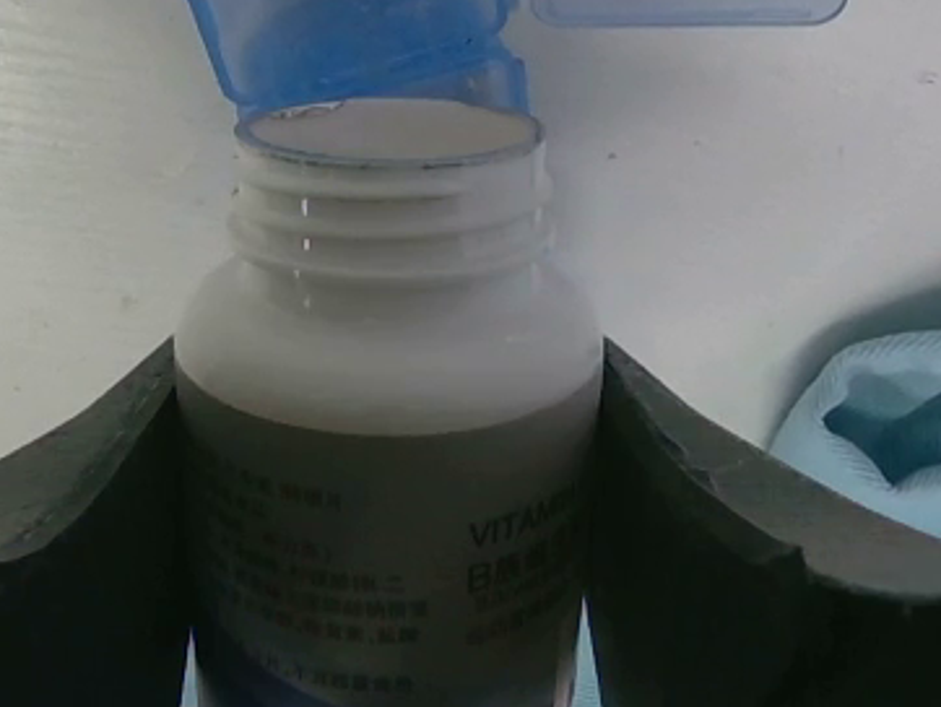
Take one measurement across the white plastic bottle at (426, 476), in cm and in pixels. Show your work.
Physical span ~ 4.3 cm
Edges: (188, 476), (580, 476)
Span in pixels = 580 - 188 = 392 px
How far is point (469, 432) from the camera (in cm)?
9.8
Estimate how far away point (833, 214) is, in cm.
21.2
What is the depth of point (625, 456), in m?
0.109
